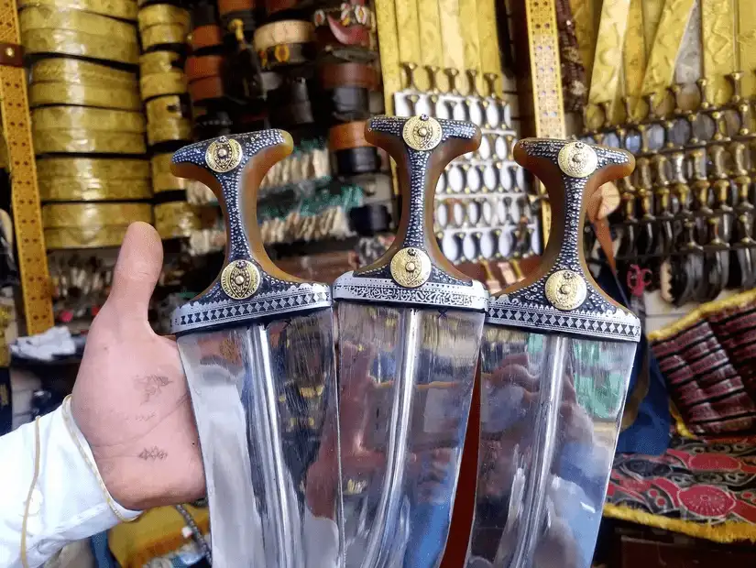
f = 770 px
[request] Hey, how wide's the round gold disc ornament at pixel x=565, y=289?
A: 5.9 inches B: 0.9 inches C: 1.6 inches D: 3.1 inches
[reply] B: 0.9 inches
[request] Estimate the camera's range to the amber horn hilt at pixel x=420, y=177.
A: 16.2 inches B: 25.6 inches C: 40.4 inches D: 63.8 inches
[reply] A: 16.2 inches
